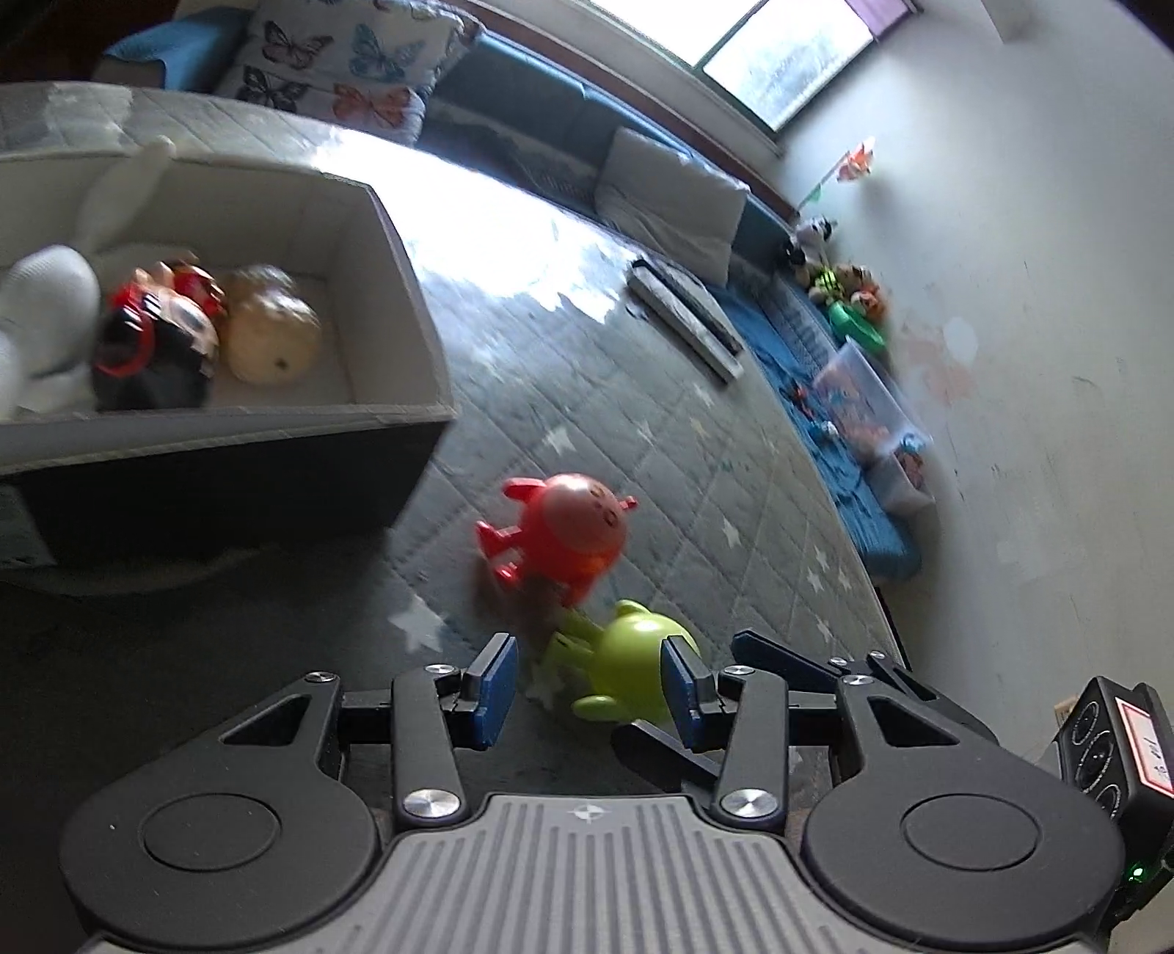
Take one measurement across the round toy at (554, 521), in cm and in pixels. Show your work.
Real size ~ 4.6 cm
Opposite edges: (535, 574), (572, 474)
Apparent size = sqrt((572 - 535)**2 + (574 - 474)**2) = 107 px
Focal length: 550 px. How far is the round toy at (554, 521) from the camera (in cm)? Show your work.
Distance from the camera = focal length * real size / apparent size = 550 * 4.6 / 107 = 23.6 cm
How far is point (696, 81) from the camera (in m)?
1.980
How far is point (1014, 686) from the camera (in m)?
1.350
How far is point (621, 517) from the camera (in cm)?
24.4
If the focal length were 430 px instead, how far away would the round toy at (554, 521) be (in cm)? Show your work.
Distance from the camera = focal length * real size / apparent size = 430 * 4.6 / 107 = 18.5 cm
